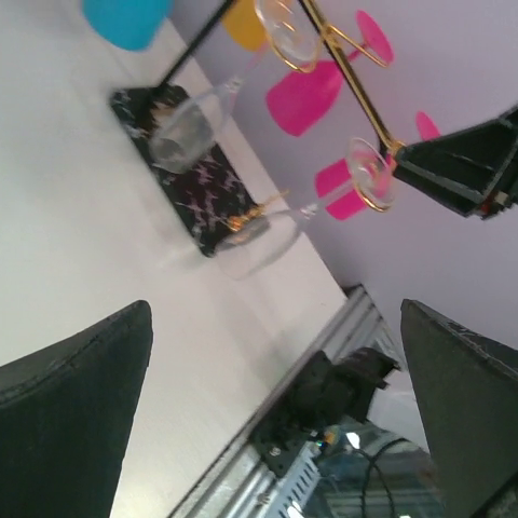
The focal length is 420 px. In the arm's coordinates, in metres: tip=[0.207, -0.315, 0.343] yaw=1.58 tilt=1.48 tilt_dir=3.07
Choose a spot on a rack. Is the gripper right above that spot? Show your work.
Rack: at (343, 65)
Where the gripper would land: (15, 438)
Offset right in the picture ≈ 0.146 m
Offset up in the picture ≈ 0.367 m
Picture right, in the arm's axes = (cos(yaw), sin(yaw)) = (cos(1.58), sin(1.58)) = (-0.009, 1.000)
Picture up, in the arm's axes = (-sin(yaw), cos(yaw)) = (-1.000, -0.009)
Move = offset right × picture right + offset up × picture up = 0.146 × (-0.009, 1.000) + 0.367 × (-1.000, -0.009) = (-0.368, 0.143) m
Goal = tip + move = (0.207, -0.315) + (-0.368, 0.143) = (-0.161, -0.172) m
Length of the move = √((-0.368)² + 0.143²) = 0.395 m
Lined up (within 0.02 m)? 0.395 ≥ 0.02, so no
